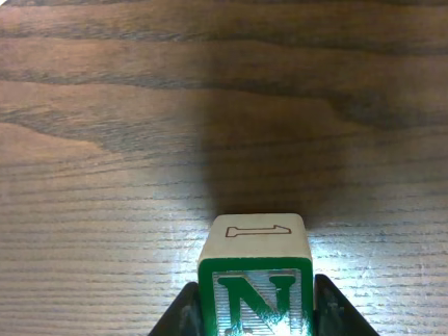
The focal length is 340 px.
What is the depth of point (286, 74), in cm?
10.5
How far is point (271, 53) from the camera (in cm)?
10.4
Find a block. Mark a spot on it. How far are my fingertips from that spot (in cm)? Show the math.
Where the fingertips would meet: pixel (248, 309), depth ≈ 9.5 cm
Block: pixel (256, 260), depth ≈ 9.0 cm
Ahead = object depth − fingertip depth = 9.0 − 9.5 = -0.5 cm
Right of the fingertips ≈ 0.2 cm
Down from the fingertips ≈ -1.5 cm
Straight-line distance = √(ahead² + right² + down²) = √((-0.5)² + 0.2² + (-1.5)²) = 1.6 cm
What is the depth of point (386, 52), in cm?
10.0
